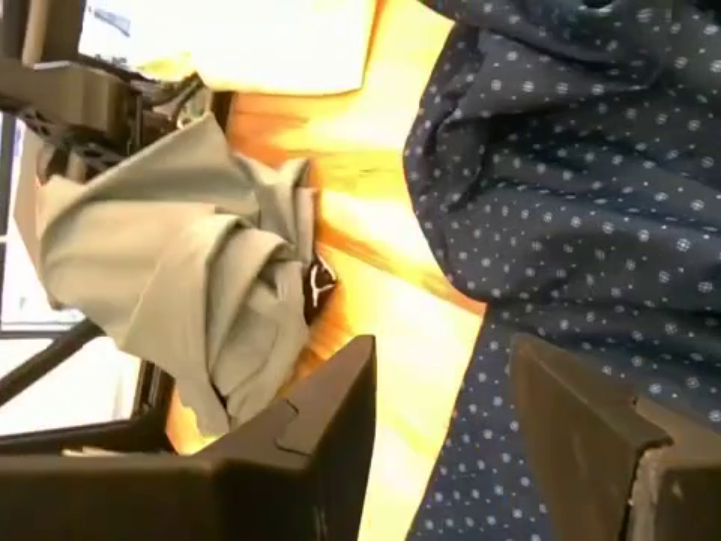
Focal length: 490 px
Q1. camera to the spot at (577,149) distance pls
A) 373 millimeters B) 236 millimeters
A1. B) 236 millimeters

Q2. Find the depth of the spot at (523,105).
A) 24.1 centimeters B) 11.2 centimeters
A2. A) 24.1 centimeters

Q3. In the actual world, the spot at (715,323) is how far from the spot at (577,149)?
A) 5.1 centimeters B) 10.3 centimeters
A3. B) 10.3 centimeters

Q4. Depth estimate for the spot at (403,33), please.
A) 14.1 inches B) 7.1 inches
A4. A) 14.1 inches

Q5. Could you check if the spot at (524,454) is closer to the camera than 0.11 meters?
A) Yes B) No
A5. B) No

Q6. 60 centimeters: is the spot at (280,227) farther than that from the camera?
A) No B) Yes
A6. A) No

